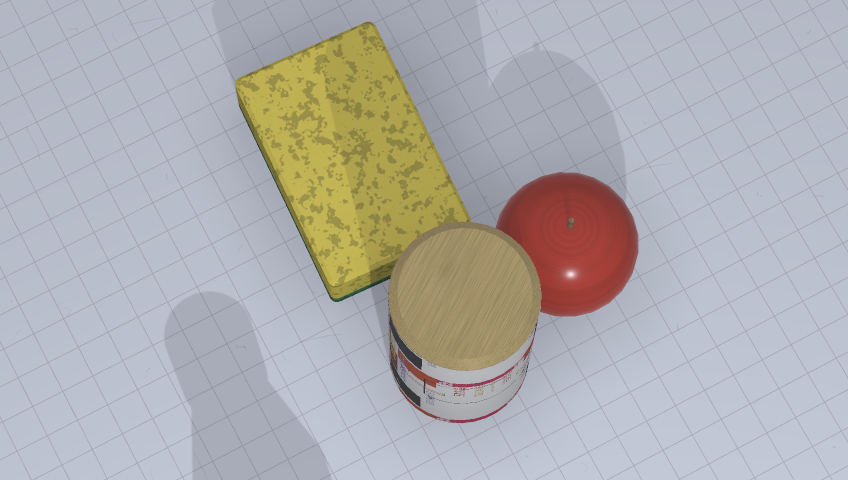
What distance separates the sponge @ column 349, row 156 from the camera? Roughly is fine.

4 ft

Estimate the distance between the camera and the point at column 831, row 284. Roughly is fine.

4 ft

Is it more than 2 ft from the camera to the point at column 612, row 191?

yes

